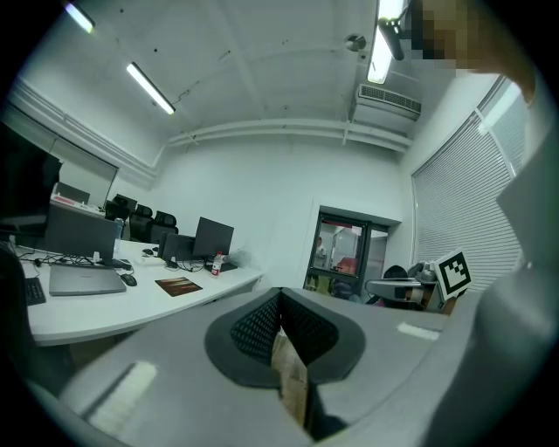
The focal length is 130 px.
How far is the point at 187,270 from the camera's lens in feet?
2.990

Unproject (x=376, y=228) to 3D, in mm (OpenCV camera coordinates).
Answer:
(1468, 80, 1716)

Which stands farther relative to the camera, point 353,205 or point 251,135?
point 251,135

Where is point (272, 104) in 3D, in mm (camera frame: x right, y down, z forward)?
(-112, -2088, 1841)

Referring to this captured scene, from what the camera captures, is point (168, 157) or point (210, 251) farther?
point (168, 157)

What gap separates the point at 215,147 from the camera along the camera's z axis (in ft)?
8.064

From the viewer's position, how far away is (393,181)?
1.562m

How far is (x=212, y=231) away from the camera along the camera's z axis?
1247 mm

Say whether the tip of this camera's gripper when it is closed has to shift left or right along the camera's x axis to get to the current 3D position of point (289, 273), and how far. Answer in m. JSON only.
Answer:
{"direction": "right", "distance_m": 0.131}

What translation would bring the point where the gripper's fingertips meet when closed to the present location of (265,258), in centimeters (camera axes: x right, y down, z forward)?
(-18.6, 42.4, 159.1)

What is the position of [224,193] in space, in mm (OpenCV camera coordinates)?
(-903, -501, 2098)

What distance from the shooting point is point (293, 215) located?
5.757 feet

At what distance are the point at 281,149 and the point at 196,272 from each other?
6.993 ft

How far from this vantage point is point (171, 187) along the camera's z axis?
248.4 centimetres

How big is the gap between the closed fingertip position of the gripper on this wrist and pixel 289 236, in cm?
160.1

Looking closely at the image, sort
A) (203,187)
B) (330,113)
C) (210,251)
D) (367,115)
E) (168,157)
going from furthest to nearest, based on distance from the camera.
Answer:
(168,157) → (203,187) → (330,113) → (367,115) → (210,251)

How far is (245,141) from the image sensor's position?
229.3cm

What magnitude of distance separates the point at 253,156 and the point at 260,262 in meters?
1.766

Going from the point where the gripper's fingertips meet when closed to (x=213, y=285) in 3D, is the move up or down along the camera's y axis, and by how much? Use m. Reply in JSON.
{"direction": "down", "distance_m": 0.390}

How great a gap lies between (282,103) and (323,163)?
4.267 ft

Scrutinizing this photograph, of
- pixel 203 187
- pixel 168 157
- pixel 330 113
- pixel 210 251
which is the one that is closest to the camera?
pixel 210 251

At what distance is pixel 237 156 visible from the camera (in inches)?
88.04

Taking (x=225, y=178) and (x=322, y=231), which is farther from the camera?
(x=225, y=178)

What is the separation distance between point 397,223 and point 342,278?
1112mm

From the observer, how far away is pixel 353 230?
71.61 inches

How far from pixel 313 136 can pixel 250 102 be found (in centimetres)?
131.3

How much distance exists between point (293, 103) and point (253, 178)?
4.848 feet
